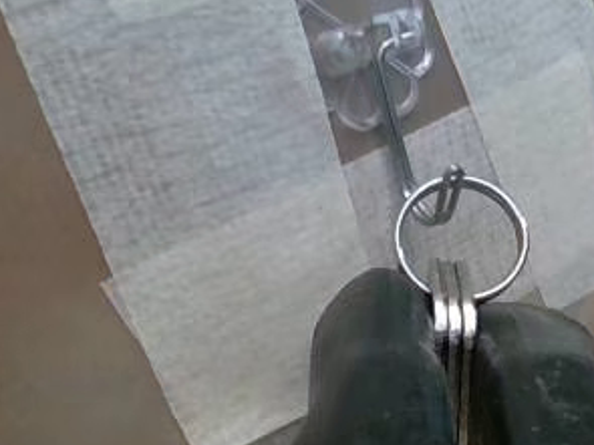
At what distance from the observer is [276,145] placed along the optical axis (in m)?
0.12

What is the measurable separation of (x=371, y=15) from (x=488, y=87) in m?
0.03

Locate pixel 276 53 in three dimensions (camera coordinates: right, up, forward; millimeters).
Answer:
(-2, 23, 114)

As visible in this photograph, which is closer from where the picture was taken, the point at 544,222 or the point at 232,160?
the point at 232,160

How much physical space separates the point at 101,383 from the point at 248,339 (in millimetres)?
21

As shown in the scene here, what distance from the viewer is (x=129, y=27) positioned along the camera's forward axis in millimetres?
105

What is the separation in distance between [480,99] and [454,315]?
4.3 cm

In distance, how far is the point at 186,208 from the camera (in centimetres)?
10.9

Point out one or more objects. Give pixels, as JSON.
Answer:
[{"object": "wire hook", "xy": [397, 123]}, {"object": "key ring", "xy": [462, 240]}]

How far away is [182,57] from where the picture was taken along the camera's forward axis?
4.25 inches

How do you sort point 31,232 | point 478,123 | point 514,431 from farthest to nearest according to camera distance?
point 478,123
point 31,232
point 514,431

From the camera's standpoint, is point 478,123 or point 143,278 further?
point 478,123

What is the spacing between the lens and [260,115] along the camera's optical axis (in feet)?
0.37

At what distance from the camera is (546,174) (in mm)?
140

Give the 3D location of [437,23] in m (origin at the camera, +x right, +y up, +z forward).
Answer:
(0.022, 0.031, 0.126)

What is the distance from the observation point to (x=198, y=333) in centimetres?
11.1

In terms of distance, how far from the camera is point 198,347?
0.365 feet
